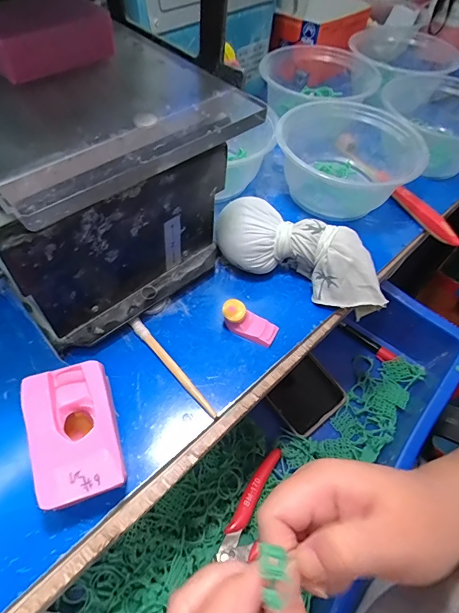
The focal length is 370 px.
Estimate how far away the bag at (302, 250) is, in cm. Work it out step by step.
Endpoints: (215, 234), (387, 301)
Physical span ≈ 15.3 cm
Span in the image = sqrt((387 - 215)^2 + (301 - 234)^2) = 185 px
Depth = focal length * physical span / span in the image = 370 * 15.3 / 185 = 30.6 cm
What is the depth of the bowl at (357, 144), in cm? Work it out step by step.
Endpoints: (283, 157), (429, 157)
Physical span ≈ 14.5 cm
Span in the image = 429 - 283 = 146 px
Depth = focal length * physical span / span in the image = 370 * 14.5 / 146 = 36.7 cm
